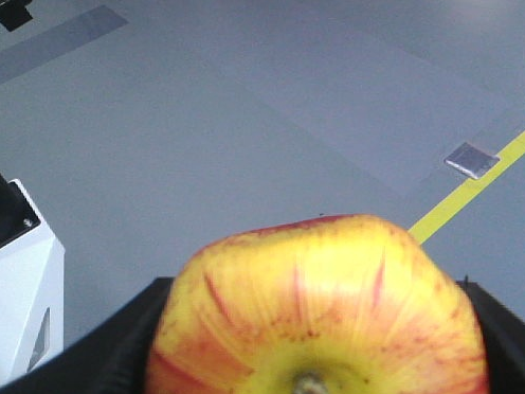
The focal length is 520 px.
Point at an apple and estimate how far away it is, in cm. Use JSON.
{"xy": [313, 338], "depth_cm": 8.9}
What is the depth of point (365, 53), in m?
2.003
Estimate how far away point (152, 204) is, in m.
1.567
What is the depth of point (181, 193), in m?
1.590
